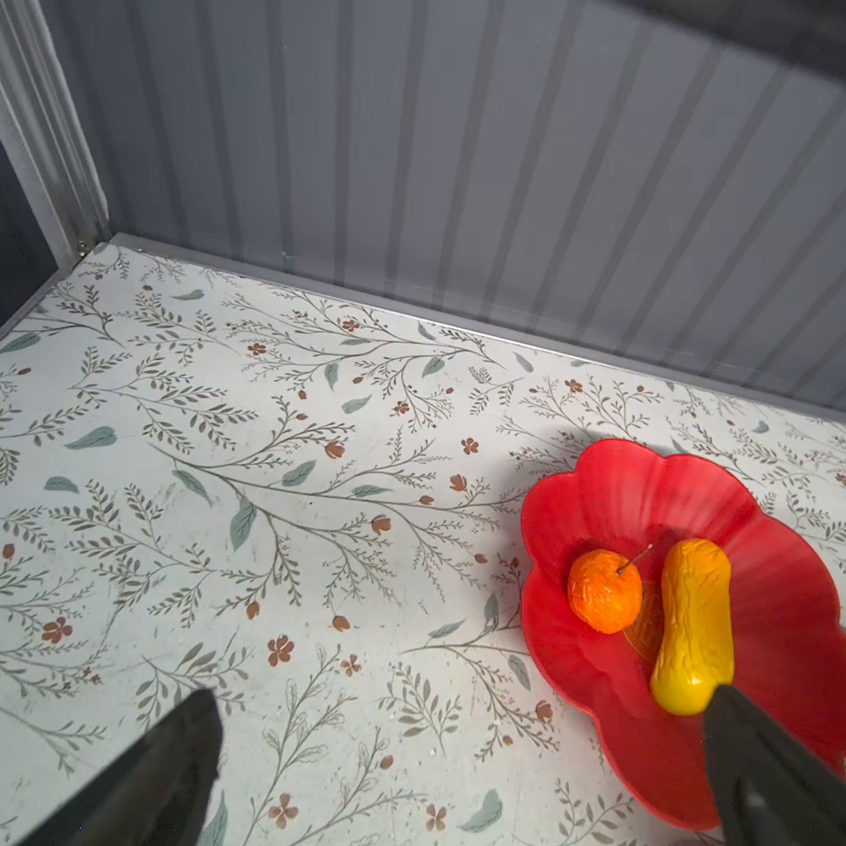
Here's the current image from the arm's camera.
(1) Going by the picture alone, is the long yellow fruit at (695, 654) up or down from the bowl at (637, 497)? One word.
Solution: Down
(2) Which lateral direction decreases the gripper's distance from the long yellow fruit at (695, 654)?
Solution: Right
(3) In image coordinates, is the end effector's position right of the bowl at (637, 497)?
Solution: No
